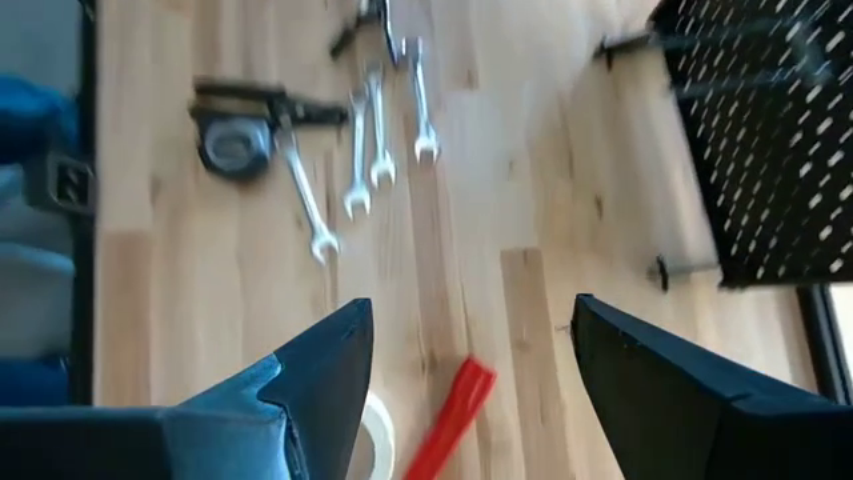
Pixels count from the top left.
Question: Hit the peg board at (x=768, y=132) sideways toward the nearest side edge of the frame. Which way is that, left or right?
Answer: right

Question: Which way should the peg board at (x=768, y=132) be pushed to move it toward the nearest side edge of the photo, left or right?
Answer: right

